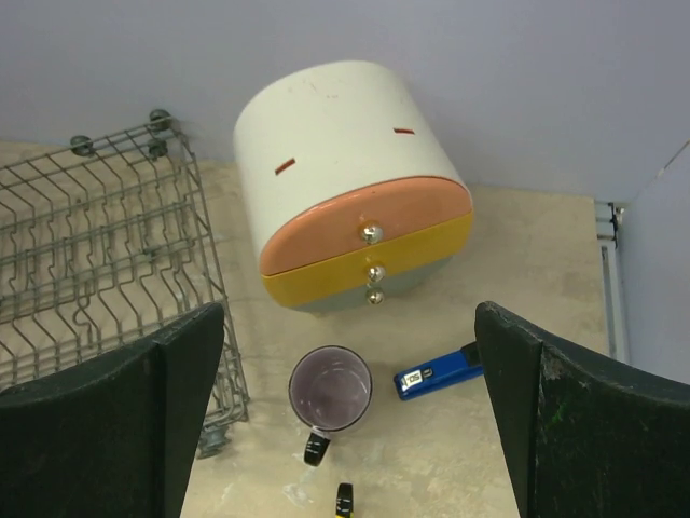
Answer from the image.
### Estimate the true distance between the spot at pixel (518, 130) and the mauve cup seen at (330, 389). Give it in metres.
roughly 0.402 metres

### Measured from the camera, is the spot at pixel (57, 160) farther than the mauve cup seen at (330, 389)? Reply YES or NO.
YES

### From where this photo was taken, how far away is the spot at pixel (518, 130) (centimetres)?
roughly 54.2 centimetres

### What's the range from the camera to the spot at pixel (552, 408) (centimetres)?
roughly 9.3 centimetres

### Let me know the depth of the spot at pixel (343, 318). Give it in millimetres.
roughly 567 millimetres

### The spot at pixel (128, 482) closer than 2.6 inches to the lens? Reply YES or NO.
NO

